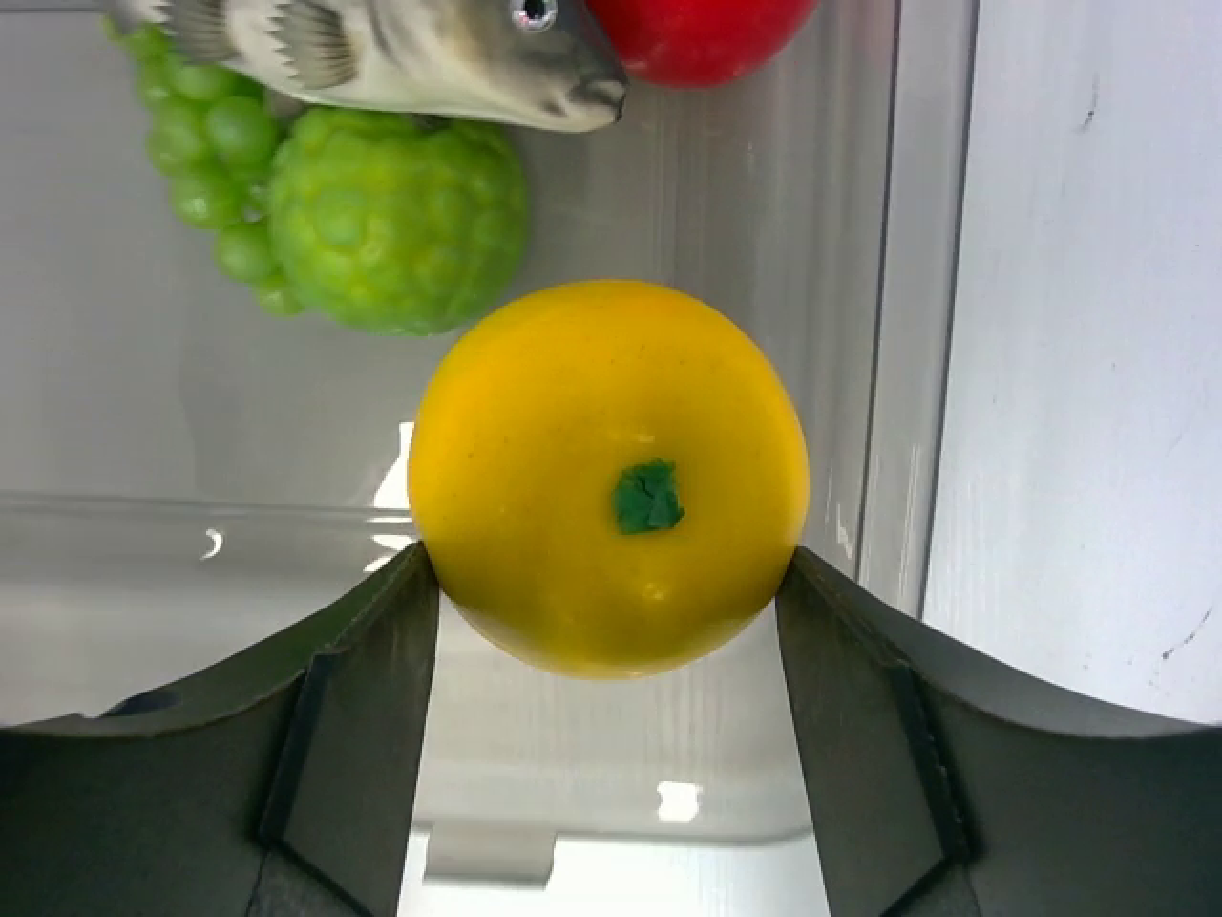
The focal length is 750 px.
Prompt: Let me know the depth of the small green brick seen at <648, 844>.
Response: I can't see the small green brick here.

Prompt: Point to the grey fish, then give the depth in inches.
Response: <401, 48>, 6.8 inches

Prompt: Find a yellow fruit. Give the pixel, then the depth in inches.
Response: <608, 478>, 4.7 inches

